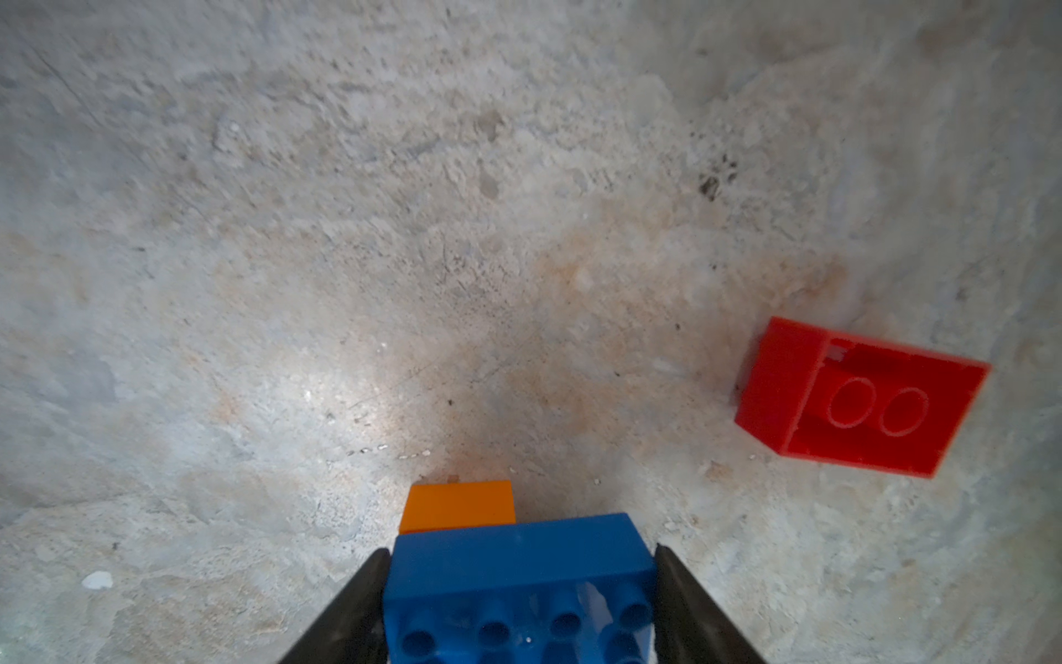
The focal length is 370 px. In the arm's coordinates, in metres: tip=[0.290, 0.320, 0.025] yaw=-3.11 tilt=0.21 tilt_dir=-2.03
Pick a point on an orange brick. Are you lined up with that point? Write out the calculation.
Orange brick: pixel (457, 507)
Where the gripper would land: (517, 563)
Offset right in the picture ≈ -0.016 m
Offset up in the picture ≈ 0.010 m
Picture right, in the arm's axes = (cos(yaw), sin(yaw)) = (cos(-3.11), sin(-3.11)) = (-1.000, -0.032)
Picture up, in the arm's axes = (-sin(yaw), cos(yaw)) = (0.032, -1.000)
Move = offset right × picture right + offset up × picture up = -0.016 × (-1.000, -0.032) + 0.010 × (0.032, -1.000) = (0.016, -0.009) m
New position = tip + move = (0.290, 0.320) + (0.016, -0.009) = (0.306, 0.311) m
Length of the move = √(0.016² + (-0.009)²) = 0.018 m
Lined up (within 0.02 m)? 0.018 < 0.02, so yes
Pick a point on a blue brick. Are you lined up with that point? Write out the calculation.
Blue brick: pixel (517, 592)
Where the gripper would land: (517, 563)
Offset right in the picture ≈ -0.002 m
Offset up in the picture ≈ 0.007 m (measured parallel to the ground, though from here the point appears below the landing spot)
Picture right, in the arm's axes = (cos(yaw), sin(yaw)) = (cos(-3.11), sin(-3.11)) = (-1.000, -0.032)
Picture up, in the arm's axes = (-sin(yaw), cos(yaw)) = (0.032, -1.000)
Move = offset right × picture right + offset up × picture up = -0.002 × (-1.000, -0.032) + 0.007 × (0.032, -1.000) = (0.002, -0.007) m
New position = tip + move = (0.290, 0.320) + (0.002, -0.007) = (0.292, 0.313) m
Length of the move = √(0.002² + (-0.007)²) = 0.007 m
Lined up (within 0.02 m)? 0.007 < 0.02, so yes
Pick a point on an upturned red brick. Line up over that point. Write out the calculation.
Upturned red brick: pixel (857, 397)
Where the gripper would land: (517, 563)
Offset right in the picture ≈ 0.077 m
Offset up in the picture ≈ 0.043 m
Picture right, in the arm's axes = (cos(yaw), sin(yaw)) = (cos(-3.11), sin(-3.11)) = (-1.000, -0.032)
Picture up, in the arm's axes = (-sin(yaw), cos(yaw)) = (0.032, -1.000)
Move = offset right × picture right + offset up × picture up = 0.077 × (-1.000, -0.032) + 0.043 × (0.032, -1.000) = (-0.076, -0.045) m
New position = tip + move = (0.290, 0.320) + (-0.076, -0.045) = (0.214, 0.275) m
Length of the move = √((-0.076)² + (-0.045)²) = 0.088 m
Already lined up (within 0.02 m)? 0.088 ≥ 0.02, so no
